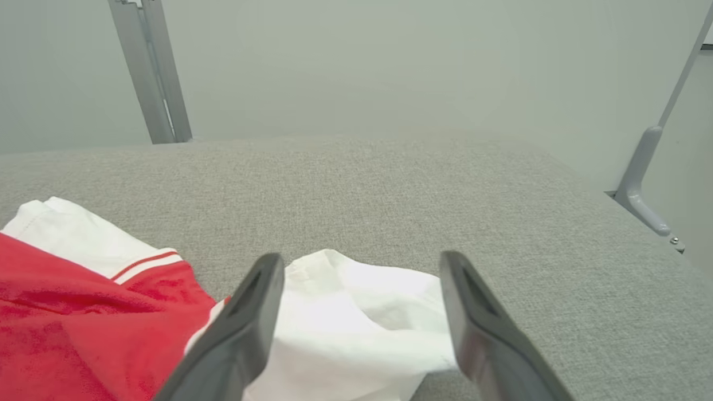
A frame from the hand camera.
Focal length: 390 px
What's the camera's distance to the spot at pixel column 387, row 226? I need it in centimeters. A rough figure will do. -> 28
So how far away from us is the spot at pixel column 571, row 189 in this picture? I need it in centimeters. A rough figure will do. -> 36
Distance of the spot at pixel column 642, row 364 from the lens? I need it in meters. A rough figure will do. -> 0.20
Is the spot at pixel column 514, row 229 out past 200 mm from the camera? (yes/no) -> yes
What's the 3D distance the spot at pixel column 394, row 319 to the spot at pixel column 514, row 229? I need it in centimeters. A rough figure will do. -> 15
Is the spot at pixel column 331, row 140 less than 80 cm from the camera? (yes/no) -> yes
